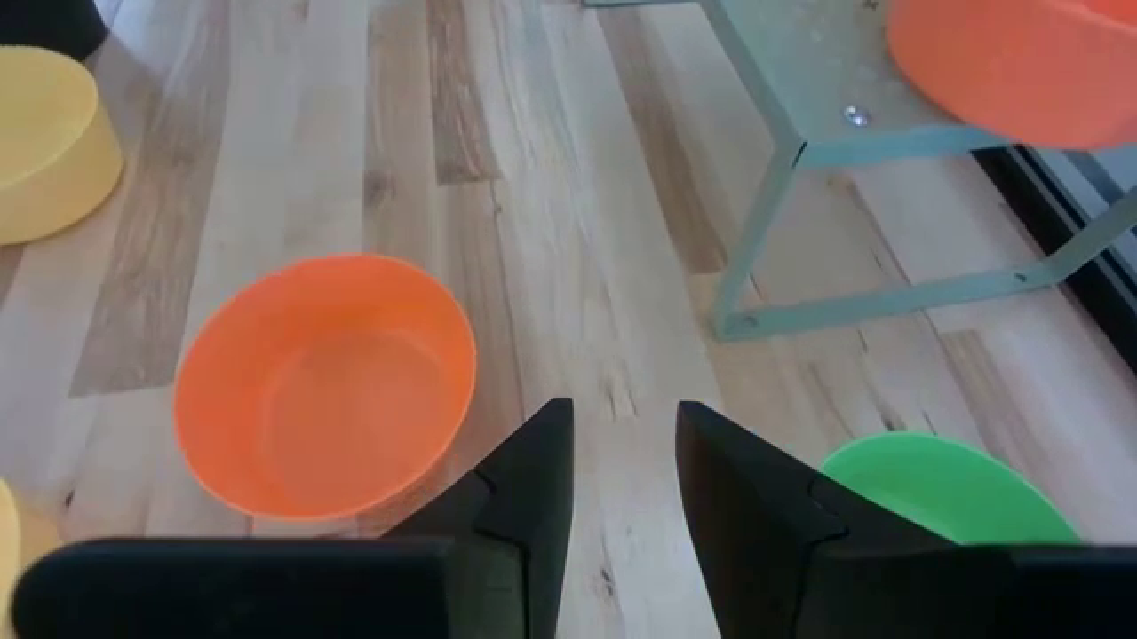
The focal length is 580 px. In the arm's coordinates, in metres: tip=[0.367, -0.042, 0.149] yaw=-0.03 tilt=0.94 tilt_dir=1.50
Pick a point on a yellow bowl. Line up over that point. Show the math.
Yellow bowl: pixel (61, 153)
Spot straight below the gripper: (578, 573)
Offset right in the picture ≈ -0.262 m
Offset up in the picture ≈ 0.183 m
Picture right, in the arm's axes = (cos(yaw), sin(yaw)) = (cos(-0.03), sin(-0.03)) = (1.000, -0.030)
Picture up, in the arm's axes = (-sin(yaw), cos(yaw)) = (0.030, 1.000)
Move = offset right * picture right + offset up * picture up = -0.262 * (1.000, -0.030) + 0.183 * (0.030, 1.000) = (-0.257, 0.191) m
Target = tip + move = (0.367, -0.042) + (-0.257, 0.191) = (0.110, 0.149) m
Length of the move = sqrt((-0.257)^2 + 0.191^2) = 0.320 m
Lined up before moving (within 0.02 m)? 0.320 >= 0.02, so no
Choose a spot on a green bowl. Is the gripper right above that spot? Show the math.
Green bowl: pixel (926, 476)
Spot straight below the gripper: (578, 573)
Offset right in the picture ≈ 0.137 m
Offset up in the picture ≈ 0.031 m
Picture right, in the arm's axes = (cos(yaw), sin(yaw)) = (cos(-0.03), sin(-0.03)) = (1.000, -0.030)
Picture up, in the arm's axes = (-sin(yaw), cos(yaw)) = (0.030, 1.000)
Move = offset right * picture right + offset up * picture up = 0.137 * (1.000, -0.030) + 0.031 * (0.030, 1.000) = (0.138, 0.027) m
Target = tip + move = (0.367, -0.042) + (0.138, 0.027) = (0.505, -0.015) m
Length of the move = sqrt(0.138^2 + 0.027^2) = 0.141 m
Lined up (within 0.02 m)? 0.141 >= 0.02, so no
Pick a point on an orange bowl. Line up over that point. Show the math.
Orange bowl: pixel (325, 391)
Spot straight below the gripper: (578, 573)
Offset right in the picture ≈ -0.119 m
Offset up in the picture ≈ 0.077 m
Picture right, in the arm's axes = (cos(yaw), sin(yaw)) = (cos(-0.03), sin(-0.03)) = (1.000, -0.030)
Picture up, in the arm's axes = (-sin(yaw), cos(yaw)) = (0.030, 1.000)
Move = offset right * picture right + offset up * picture up = -0.119 * (1.000, -0.030) + 0.077 * (0.030, 1.000) = (-0.117, 0.081) m
Target = tip + move = (0.367, -0.042) + (-0.117, 0.081) = (0.250, 0.039) m
Length of the move = sqrt((-0.117)^2 + 0.081^2) = 0.142 m
Lined up before moving (within 0.02 m)? 0.142 >= 0.02, so no
